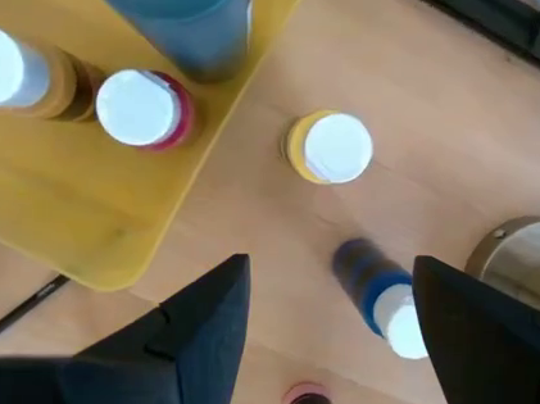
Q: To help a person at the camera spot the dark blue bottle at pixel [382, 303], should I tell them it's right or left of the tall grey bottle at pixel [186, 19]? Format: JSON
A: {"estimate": "right"}
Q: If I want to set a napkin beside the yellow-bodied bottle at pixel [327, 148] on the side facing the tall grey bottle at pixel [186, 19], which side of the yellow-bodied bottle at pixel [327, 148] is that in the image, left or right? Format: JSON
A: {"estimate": "left"}
